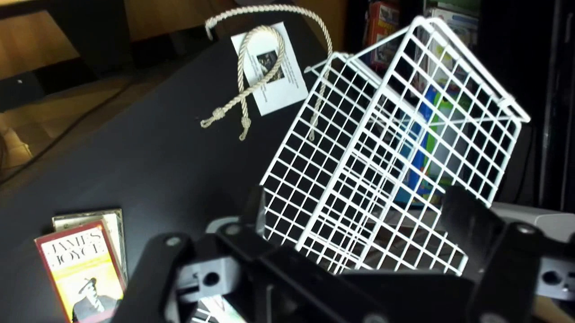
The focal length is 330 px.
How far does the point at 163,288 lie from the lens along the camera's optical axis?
0.285 feet

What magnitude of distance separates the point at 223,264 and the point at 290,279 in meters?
0.037

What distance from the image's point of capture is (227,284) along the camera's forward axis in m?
0.116

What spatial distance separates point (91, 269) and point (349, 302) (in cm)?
65.1

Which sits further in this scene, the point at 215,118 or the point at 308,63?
the point at 308,63

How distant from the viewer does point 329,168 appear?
2.652 feet

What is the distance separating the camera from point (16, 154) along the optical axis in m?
0.919

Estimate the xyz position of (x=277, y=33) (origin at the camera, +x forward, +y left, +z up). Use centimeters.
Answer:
(73.0, 2.7, 28.6)

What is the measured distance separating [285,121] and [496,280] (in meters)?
0.685

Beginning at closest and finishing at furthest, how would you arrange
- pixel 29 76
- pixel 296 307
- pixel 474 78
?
pixel 296 307 → pixel 474 78 → pixel 29 76

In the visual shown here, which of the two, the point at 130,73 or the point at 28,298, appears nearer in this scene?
the point at 28,298

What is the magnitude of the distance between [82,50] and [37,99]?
0.318 meters

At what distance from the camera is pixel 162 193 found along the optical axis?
0.659 meters

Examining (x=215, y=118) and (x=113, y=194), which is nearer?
(x=113, y=194)

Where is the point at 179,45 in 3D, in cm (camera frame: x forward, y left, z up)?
(95.6, 32.2, 34.3)

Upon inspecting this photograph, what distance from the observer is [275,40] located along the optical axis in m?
0.731

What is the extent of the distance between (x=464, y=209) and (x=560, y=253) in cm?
3.5

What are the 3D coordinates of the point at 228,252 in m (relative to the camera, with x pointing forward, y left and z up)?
(0.108, 0.020, -0.029)

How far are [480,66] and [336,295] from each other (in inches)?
17.48

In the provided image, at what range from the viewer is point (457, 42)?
407 mm

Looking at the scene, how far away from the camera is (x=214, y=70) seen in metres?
0.686

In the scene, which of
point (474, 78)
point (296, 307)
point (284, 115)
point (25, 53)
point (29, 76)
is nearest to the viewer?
point (296, 307)

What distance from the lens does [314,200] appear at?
0.796 m
